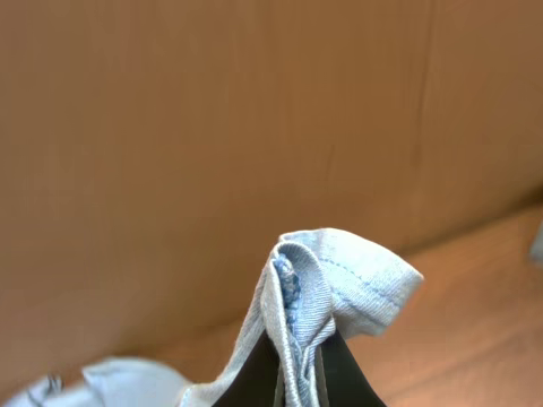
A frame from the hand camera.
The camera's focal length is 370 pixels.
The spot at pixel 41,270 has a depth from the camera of 37.3 centimeters.
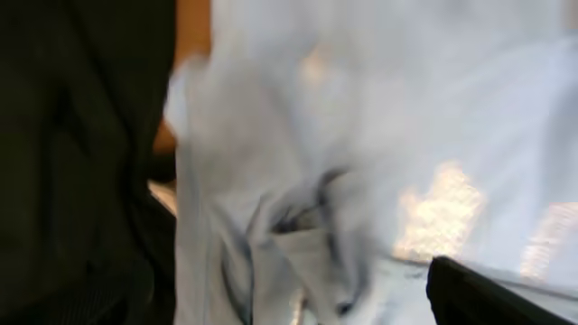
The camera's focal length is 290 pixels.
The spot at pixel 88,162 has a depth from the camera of 19.7 centimeters.
